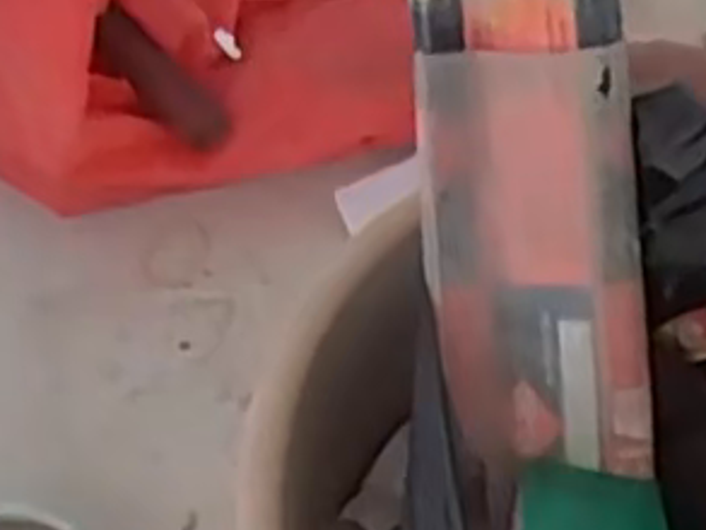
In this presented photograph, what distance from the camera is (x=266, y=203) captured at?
75.6 centimetres

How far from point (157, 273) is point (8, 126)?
11.5 centimetres

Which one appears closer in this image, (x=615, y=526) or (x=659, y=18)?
(x=615, y=526)

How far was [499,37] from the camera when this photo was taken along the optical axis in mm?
460

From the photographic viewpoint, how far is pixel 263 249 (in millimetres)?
745

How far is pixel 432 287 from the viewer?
48.5 centimetres

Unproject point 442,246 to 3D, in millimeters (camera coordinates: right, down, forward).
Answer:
(30, -6, 482)

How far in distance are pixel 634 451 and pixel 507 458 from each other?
44 millimetres

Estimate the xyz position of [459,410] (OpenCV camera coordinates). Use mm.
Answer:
(37, 51, 495)

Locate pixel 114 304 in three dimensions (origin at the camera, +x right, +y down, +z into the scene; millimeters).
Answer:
(-123, 20, 731)

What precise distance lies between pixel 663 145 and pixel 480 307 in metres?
0.09

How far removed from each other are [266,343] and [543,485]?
0.876 ft

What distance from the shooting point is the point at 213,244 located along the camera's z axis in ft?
2.45

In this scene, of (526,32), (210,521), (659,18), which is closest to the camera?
(526,32)

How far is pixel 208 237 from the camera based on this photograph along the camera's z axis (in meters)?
0.75

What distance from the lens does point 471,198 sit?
47.7 centimetres

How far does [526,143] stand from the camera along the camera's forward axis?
0.46 meters

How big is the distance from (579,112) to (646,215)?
0.04 m

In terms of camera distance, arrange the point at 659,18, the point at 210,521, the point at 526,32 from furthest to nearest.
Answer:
the point at 659,18 > the point at 210,521 > the point at 526,32

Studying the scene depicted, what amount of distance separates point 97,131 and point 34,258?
10.9cm

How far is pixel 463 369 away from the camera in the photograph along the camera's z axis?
1.613 feet

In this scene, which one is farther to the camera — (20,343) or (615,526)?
(20,343)
